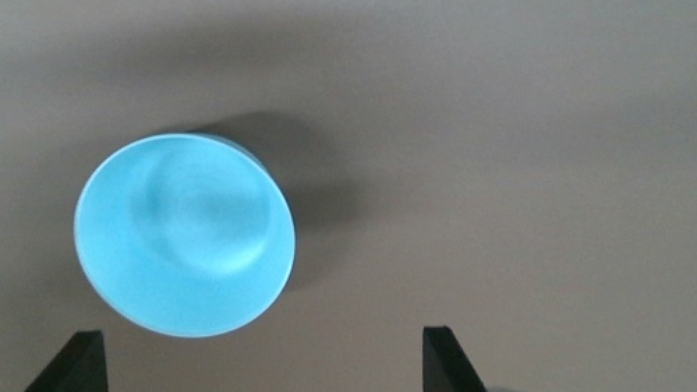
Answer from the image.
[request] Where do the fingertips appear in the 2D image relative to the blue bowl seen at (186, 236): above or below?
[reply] below
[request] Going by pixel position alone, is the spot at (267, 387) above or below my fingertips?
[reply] below
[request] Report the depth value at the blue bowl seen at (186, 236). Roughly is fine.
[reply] around 340 millimeters
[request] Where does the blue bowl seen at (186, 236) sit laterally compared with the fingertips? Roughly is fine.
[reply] left by 60 millimeters
